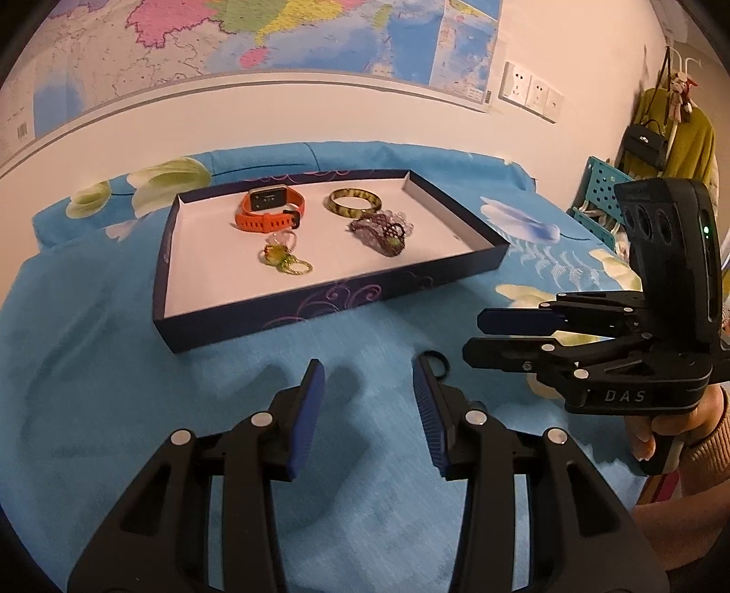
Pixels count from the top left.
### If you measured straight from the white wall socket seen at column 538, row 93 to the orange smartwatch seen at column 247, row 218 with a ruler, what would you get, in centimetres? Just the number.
66.1

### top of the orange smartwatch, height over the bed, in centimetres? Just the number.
1.8

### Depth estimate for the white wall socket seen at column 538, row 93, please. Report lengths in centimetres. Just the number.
42.5

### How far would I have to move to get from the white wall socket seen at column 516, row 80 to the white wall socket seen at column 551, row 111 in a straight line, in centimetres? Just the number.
17.8

